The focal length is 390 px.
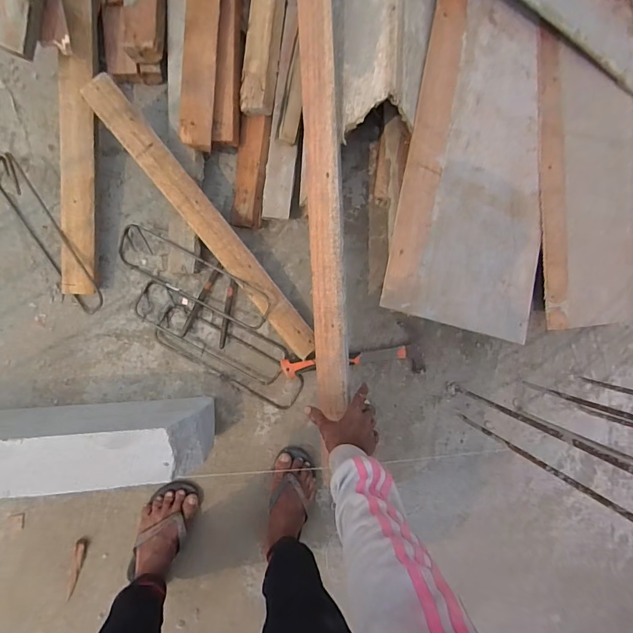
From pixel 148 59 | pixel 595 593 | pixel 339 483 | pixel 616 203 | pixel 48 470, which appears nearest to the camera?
pixel 339 483

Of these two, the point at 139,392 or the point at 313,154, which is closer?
the point at 313,154

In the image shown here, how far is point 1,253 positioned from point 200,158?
1.512 ft

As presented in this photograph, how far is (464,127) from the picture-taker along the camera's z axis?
2.458 ft

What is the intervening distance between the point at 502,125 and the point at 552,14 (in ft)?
0.765

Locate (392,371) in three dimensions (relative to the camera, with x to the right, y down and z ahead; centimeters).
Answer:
(17.9, 13.1, 94.4)

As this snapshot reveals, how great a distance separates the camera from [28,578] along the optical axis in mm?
839

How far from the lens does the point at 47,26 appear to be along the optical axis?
2.197ft

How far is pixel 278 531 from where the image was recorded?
2.852 feet

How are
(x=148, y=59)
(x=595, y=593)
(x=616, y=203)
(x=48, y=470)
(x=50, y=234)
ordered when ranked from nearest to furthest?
(x=48, y=470) < (x=148, y=59) < (x=50, y=234) < (x=616, y=203) < (x=595, y=593)

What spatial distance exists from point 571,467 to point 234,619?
0.907 meters

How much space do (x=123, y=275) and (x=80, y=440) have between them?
352 millimetres

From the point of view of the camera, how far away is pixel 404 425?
3.135 feet

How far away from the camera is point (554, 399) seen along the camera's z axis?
100.2 cm

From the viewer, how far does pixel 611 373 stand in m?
1.045

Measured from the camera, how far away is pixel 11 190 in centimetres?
79.3

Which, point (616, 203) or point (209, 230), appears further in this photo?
point (616, 203)

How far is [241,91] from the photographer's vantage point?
0.787 m

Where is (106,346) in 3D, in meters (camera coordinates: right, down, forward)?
(-0.454, 0.065, 0.837)

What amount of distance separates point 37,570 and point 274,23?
49.04 inches

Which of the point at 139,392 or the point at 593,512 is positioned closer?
the point at 139,392

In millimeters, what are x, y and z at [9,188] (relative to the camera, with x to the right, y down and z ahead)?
(-639, -266, 790)

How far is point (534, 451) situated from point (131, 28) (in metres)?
1.291
